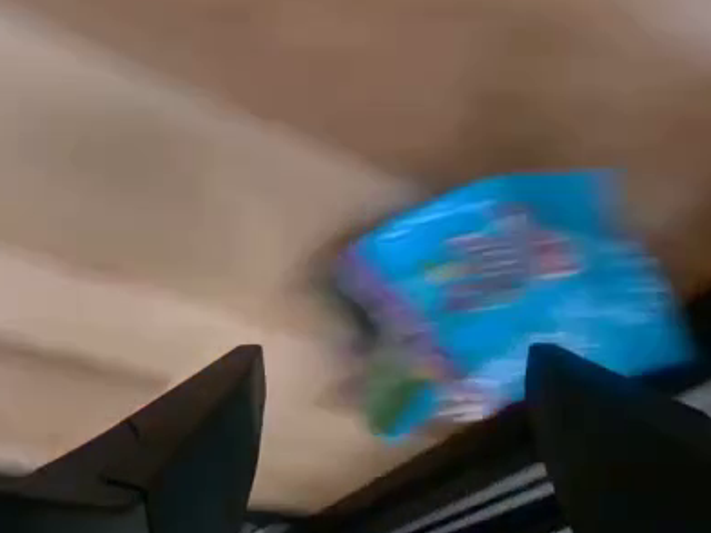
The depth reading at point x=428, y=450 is 22.6 centimeters.
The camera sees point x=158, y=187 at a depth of 11.9 centimeters.
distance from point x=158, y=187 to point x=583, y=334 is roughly 9.9 centimeters
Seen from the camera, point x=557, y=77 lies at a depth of 10.1 centimeters.
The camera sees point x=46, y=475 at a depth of 6.0 centimeters.
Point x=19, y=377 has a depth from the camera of 18.0 centimeters.
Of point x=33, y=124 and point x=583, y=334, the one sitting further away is point x=583, y=334.
